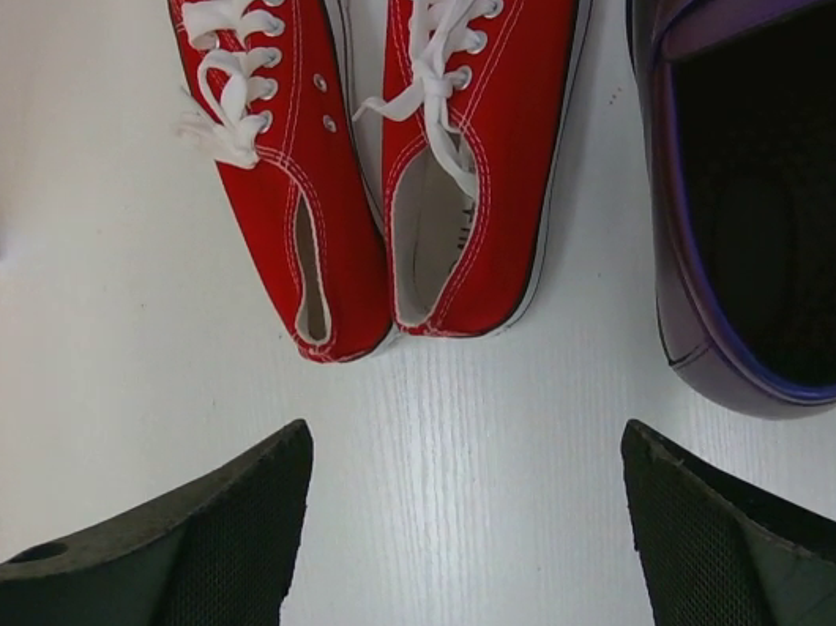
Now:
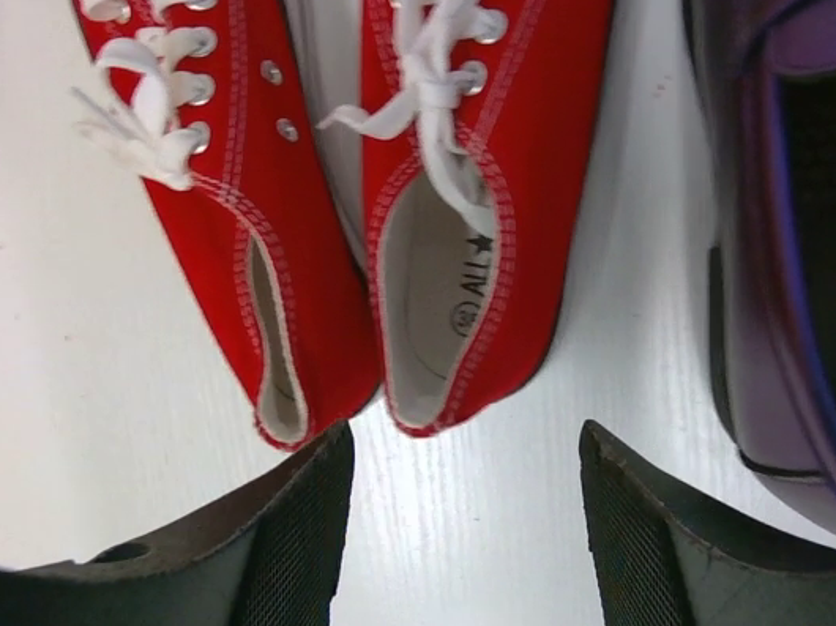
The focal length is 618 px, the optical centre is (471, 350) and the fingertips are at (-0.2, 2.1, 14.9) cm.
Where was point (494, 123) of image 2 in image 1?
[477, 108]
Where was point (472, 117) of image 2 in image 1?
[463, 104]
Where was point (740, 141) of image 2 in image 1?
[652, 115]
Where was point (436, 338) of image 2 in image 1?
[436, 283]
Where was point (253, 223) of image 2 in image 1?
[300, 181]
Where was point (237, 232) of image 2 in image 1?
[288, 191]
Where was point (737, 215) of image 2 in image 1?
[651, 171]
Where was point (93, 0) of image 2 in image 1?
[195, 34]
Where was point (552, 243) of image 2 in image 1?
[522, 202]
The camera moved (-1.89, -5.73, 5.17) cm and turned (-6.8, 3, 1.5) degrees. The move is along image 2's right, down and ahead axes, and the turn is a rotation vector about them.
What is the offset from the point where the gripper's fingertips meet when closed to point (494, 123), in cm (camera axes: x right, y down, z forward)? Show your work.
In image 1: (477, 108)
Lens distortion: small
With the camera's turn undone = (477, 108) rotated by (6.8, -3, -1.5) degrees = (436, 19)
Shift in y = 19 - 123 = -104 px
Pixels from centre = 19 - 350 = -331 px
Depth = (focal length * move down - pixels from centre * move ahead) / shift = (618 * (-5.73) - (-331) * 5.17) / (-104) = (-3541.14 - (-1711.27)) / (-104) = -1829.87 / (-104) = 17.6 cm
Right of the camera = (x - centre x) * depth / focal length = (494 - 471) * 17.6 / 618 = 0.7 cm
Down from the camera = (y - centre y) * depth / focal length = (123 - 350) * 17.6 / 618 = -6.5 cm
From the fingertips = (right, down, depth) - fingertips = (0.7, -6.5, 17.6) - (-0.2, 2.1, 14.9) = (0.9, -8.6, 2.7) cm
Between the fingers? no
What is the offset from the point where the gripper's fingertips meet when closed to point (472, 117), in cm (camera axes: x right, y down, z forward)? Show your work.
In image 1: (463, 104)
Lens distortion: small
With the camera's turn undone = (463, 104) rotated by (6.8, -3, -1.5) degrees = (421, 14)
Shift in y = 14 - 117 = -103 px
Pixels from centre = 14 - 350 = -336 px
Depth = (focal length * move down - pixels from centre * move ahead) / shift = (618 * (-5.73) - (-336) * 5.17) / (-103) = (-3541.14 - (-1737.12)) / (-103) = -1804.02 / (-103) = 17.5 cm
Right of the camera = (x - centre x) * depth / focal length = (472 - 471) * 17.5 / 618 = 0.0 cm
Down from the camera = (y - centre y) * depth / focal length = (117 - 350) * 17.5 / 618 = -6.6 cm
From the fingertips = (right, down, depth) - fingertips = (0.0, -6.6, 17.5) - (-0.2, 2.1, 14.9) = (0.2, -8.7, 2.6) cm
Between the fingers? no
